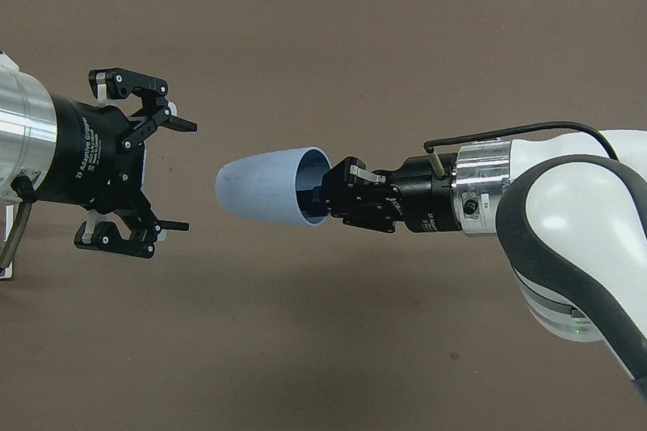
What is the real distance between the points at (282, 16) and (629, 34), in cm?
55.8
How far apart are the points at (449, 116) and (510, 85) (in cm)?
11.0
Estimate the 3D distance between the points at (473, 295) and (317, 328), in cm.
24.6
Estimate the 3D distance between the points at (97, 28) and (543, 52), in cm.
71.3
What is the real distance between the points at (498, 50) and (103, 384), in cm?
79.7
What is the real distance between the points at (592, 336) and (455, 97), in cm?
52.4
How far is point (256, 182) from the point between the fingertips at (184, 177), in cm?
6.7
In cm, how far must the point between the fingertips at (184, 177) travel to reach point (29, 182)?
18.5
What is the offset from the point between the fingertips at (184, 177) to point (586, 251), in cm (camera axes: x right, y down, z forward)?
30.2, 6.4, -17.8
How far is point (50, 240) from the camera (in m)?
0.843
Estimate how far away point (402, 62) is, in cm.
87.9
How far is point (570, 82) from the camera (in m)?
0.877
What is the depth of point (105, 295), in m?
0.838
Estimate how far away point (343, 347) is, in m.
0.839
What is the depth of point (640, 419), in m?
0.829
